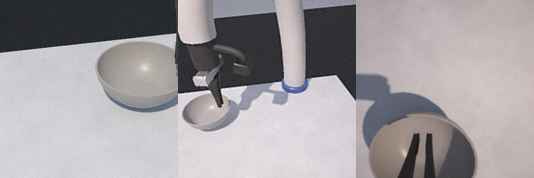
**How far from the bowl near (445, 147) is the point at (522, 82)? (Unit: centimetres) Return JSON.**
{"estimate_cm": 14.3}

**The bowl near (445, 147) is how far from the camera? (Unit: centimetres) Return JSON.**
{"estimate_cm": 21.5}

**What depth would a depth sensor at the camera report for the point at (506, 144)? (Unit: centimetres) Return JSON.**
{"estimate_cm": 22.2}

